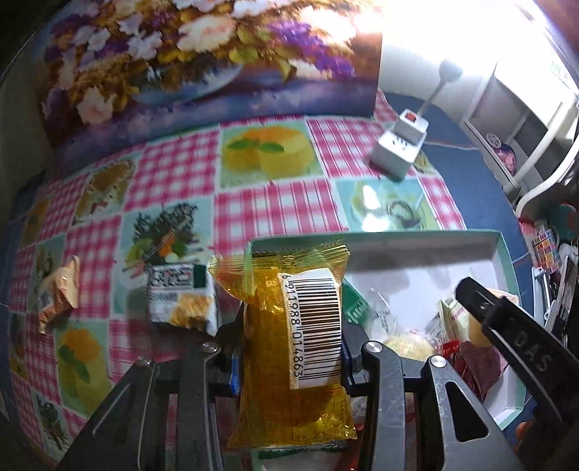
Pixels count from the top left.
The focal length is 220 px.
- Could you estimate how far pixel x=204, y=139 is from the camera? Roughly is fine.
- 26 centimeters
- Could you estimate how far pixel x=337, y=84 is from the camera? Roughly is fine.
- 24 centimeters
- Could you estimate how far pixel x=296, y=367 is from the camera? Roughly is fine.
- 7 centimeters
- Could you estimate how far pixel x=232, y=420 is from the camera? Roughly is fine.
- 13 centimeters
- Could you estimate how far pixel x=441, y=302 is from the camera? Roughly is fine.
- 17 centimeters
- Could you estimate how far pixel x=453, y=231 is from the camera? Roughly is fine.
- 17 centimeters
